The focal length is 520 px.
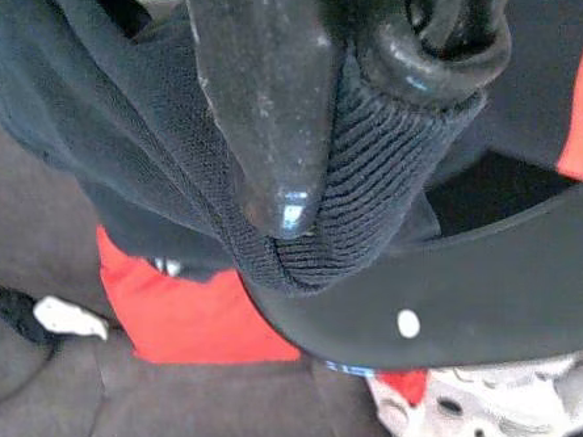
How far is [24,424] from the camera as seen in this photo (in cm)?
99.3

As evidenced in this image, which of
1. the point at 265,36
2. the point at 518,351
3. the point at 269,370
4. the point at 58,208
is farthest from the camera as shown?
the point at 269,370

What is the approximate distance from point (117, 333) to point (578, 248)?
831 mm

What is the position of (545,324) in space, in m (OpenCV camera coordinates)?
(0.222, 0.093, 0.448)

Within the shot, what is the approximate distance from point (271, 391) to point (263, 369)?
1.81 inches

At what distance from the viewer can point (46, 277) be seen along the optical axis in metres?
0.88

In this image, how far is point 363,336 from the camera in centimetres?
45.2

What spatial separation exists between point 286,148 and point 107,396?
1051mm

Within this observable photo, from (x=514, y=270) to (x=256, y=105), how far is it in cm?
44.0

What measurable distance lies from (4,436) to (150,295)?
484 mm

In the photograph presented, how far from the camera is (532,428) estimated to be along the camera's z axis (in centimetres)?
83.0

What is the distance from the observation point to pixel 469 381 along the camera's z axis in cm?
82.8

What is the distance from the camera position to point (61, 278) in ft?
2.90

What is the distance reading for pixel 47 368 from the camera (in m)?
1.01

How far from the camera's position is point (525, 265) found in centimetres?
45.3

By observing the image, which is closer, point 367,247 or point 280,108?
point 280,108

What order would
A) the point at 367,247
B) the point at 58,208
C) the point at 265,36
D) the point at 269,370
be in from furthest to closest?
the point at 269,370, the point at 58,208, the point at 367,247, the point at 265,36

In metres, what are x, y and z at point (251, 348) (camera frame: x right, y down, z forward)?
(-0.070, 0.226, 0.906)

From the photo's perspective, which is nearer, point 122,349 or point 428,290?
point 428,290

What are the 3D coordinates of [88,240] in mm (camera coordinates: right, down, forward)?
(-310, 35, 814)

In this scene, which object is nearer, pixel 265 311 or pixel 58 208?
pixel 265 311

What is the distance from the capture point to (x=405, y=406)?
89.7 centimetres
